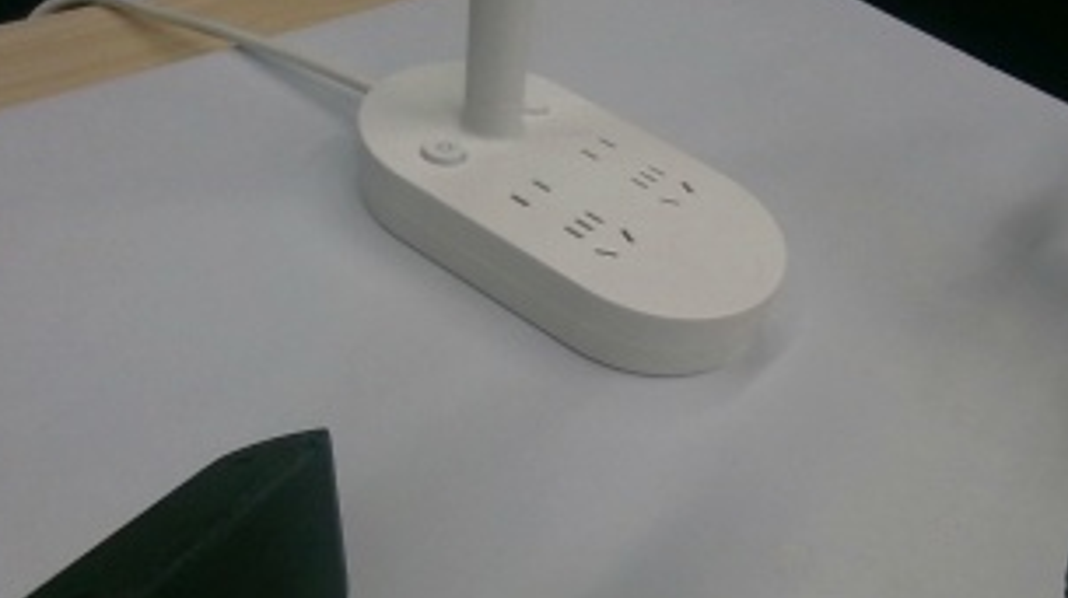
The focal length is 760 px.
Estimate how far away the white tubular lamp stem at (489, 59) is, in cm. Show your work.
Real span ≈ 2.0 cm
Endpoints: (470, 58), (526, 62)
Span in the image = √((526 − 470)² + (62 − 58)²) = 56 px
Distance = focal length × real span / span in the image = 760 × 2.0 / 56 = 27.1 cm
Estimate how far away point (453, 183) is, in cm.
27.1
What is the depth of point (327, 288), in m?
0.269
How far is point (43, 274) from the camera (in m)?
0.247
